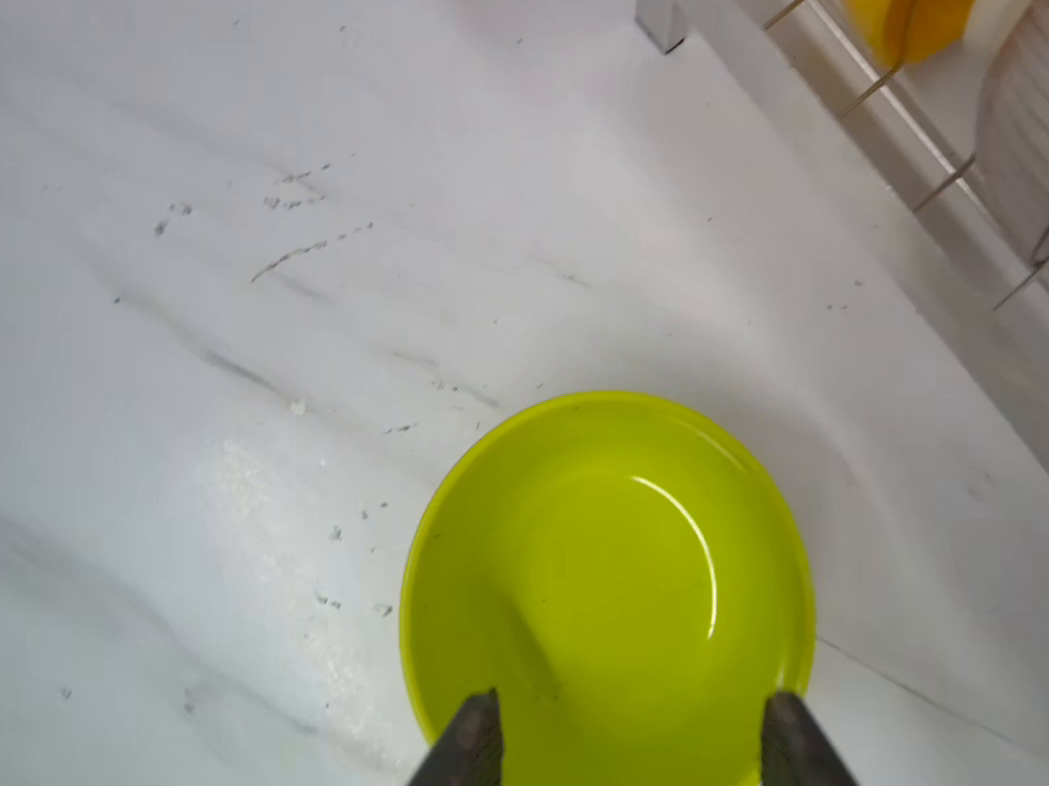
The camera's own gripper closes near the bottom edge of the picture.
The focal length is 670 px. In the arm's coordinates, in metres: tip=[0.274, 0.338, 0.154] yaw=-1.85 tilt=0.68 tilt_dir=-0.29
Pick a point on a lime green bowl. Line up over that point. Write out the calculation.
Lime green bowl: pixel (604, 588)
Where the gripper would land: (614, 599)
Offset right in the picture ≈ -0.003 m
Offset up in the picture ≈ 0.003 m
Picture right, in the arm's axes = (cos(yaw), sin(yaw)) = (cos(-1.85), sin(-1.85)) = (-0.276, -0.961)
Picture up, in the arm's axes = (-sin(yaw), cos(yaw)) = (0.961, -0.276)
Move = offset right × picture right + offset up × picture up = -0.003 × (-0.276, -0.961) + 0.003 × (0.961, -0.276) = (0.004, 0.002) m
Goal = tip + move = (0.274, 0.338) + (0.004, 0.002) = (0.278, 0.340) m
Length of the move = √(0.004² + 0.002²) = 0.004 m
Already lined up (within 0.02 m)? 0.004 < 0.02, so yes
